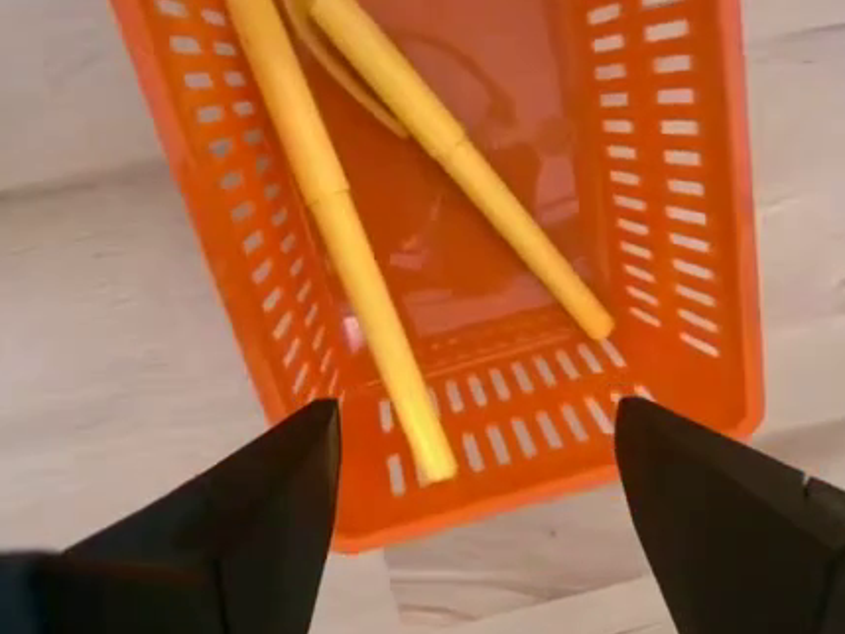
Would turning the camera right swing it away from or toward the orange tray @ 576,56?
Toward.
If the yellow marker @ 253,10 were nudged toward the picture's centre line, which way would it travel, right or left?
Right.
